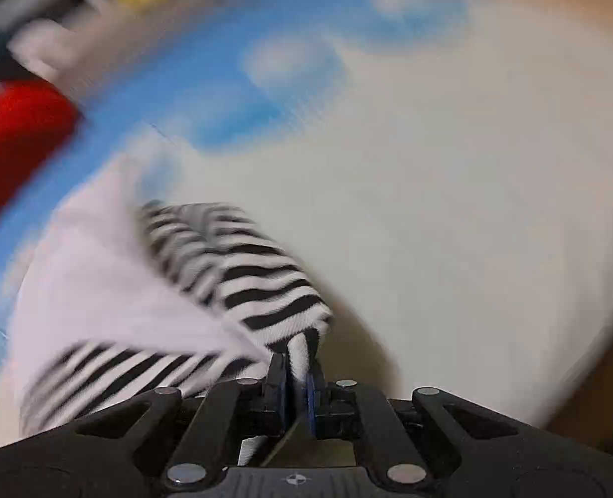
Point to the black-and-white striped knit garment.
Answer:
(246, 287)

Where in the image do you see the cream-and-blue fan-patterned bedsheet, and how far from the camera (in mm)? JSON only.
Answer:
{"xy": [476, 203], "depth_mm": 308}

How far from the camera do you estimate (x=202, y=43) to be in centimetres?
97.3

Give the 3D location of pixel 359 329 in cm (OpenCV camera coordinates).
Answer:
(4.0, 6.1, 27.6)

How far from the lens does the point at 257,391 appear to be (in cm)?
9.6

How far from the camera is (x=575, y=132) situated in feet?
1.03

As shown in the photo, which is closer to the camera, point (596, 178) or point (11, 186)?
point (596, 178)

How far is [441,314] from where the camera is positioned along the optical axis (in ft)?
0.85

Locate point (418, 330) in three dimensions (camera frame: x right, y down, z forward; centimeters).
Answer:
(8.2, 5.8, 25.8)

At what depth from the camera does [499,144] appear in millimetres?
340

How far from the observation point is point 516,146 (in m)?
0.33

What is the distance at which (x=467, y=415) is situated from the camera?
0.245 feet

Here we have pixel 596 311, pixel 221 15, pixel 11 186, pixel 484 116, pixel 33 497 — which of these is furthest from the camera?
pixel 221 15

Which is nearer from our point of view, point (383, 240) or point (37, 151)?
point (383, 240)

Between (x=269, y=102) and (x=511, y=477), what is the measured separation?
575mm

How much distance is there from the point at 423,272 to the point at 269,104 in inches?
15.20

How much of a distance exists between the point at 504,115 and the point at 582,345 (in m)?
0.27

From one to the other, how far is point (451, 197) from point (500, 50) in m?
0.33

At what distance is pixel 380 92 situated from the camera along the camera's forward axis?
466 mm
